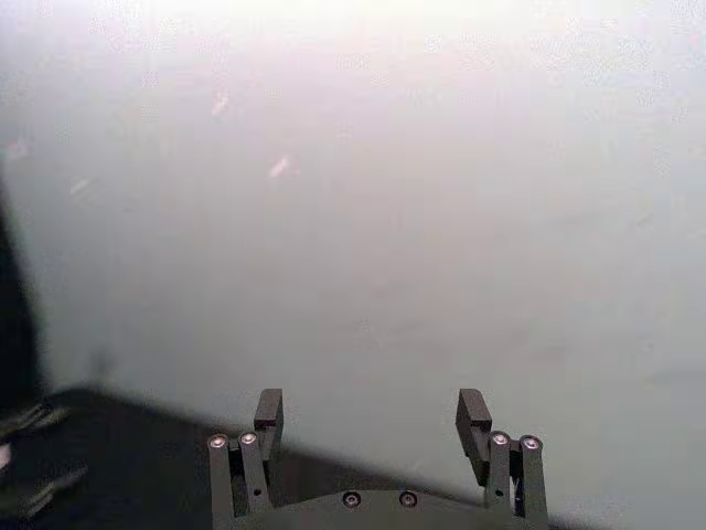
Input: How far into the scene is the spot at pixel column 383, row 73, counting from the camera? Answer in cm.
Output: 42.0
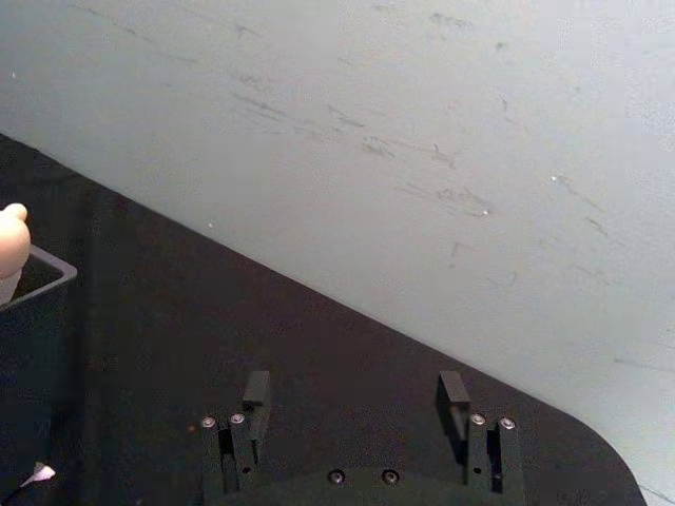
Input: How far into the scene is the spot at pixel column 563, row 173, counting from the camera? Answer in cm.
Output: 35.6
